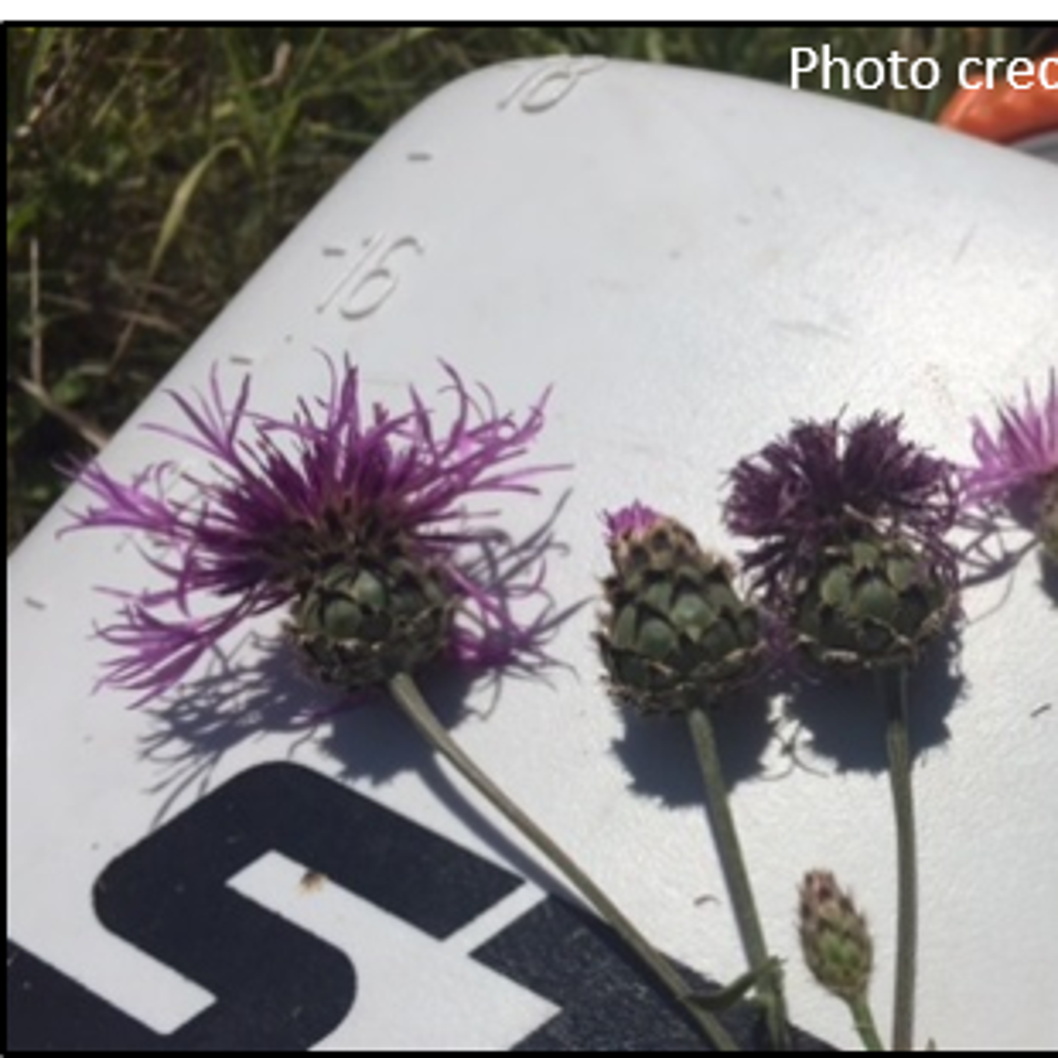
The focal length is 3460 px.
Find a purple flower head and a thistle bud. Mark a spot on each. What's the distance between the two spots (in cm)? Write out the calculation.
Purple flower head: pixel (312, 520), depth ≈ 38.0 cm
Thistle bud: pixel (674, 619), depth ≈ 36.6 cm
Gap across the image ≈ 4.2 cm
Depth gap = 38.0 - 36.6 = 1.4 cm
Distance = √(gap across the image² + depth gap²) = √(4.2² + 1.4²) = 4.4 cm
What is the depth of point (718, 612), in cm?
36.6
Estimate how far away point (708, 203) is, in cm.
43.7
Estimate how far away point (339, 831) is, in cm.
38.5
